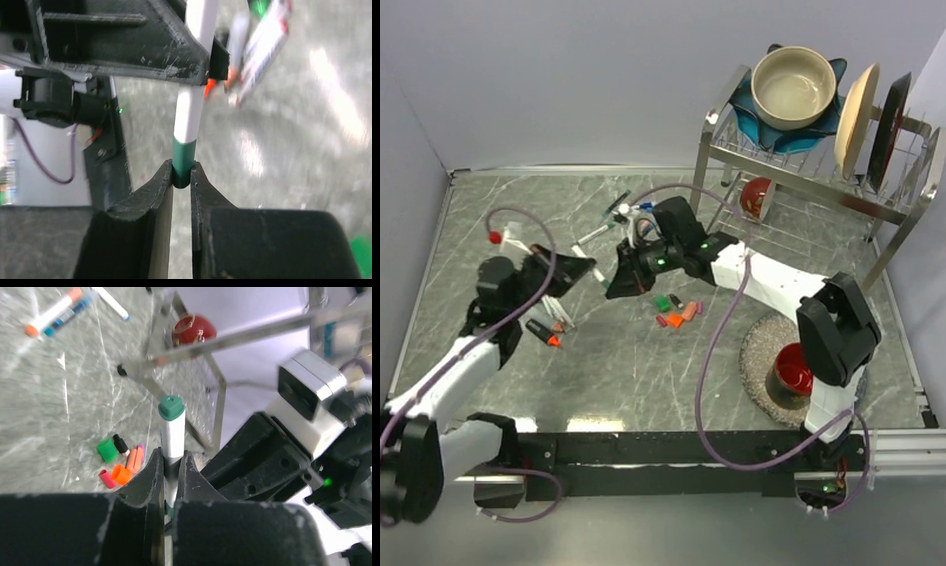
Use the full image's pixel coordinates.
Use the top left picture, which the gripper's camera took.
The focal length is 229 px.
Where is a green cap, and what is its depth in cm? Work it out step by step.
Position in the image: (185, 152)
Opposite edges: (172, 162), (193, 163)
Apparent size = √((193 - 172)² + (163 - 162)²) = 21 px
Real size ≈ 1.2 cm
Depth = focal length × real size / apparent size = 229 × 1.2 / 21 = 13.1 cm
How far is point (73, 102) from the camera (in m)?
0.388
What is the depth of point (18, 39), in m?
0.111
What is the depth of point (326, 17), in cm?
25.7
